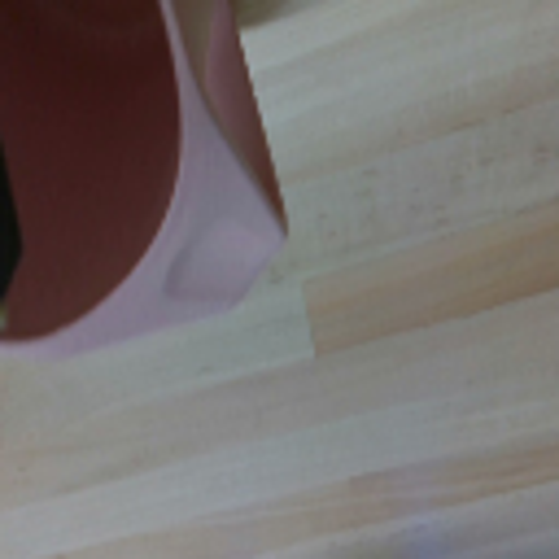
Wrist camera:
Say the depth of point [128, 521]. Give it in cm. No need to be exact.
I'd say 31 cm.

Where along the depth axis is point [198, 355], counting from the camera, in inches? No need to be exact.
It's roughly 10 in from the lens.

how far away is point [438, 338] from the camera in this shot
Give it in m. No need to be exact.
It's 0.25 m away.

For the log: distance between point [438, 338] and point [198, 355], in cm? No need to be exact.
About 11 cm, straight-line.

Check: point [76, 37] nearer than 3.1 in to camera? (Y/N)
N

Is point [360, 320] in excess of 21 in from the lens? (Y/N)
N

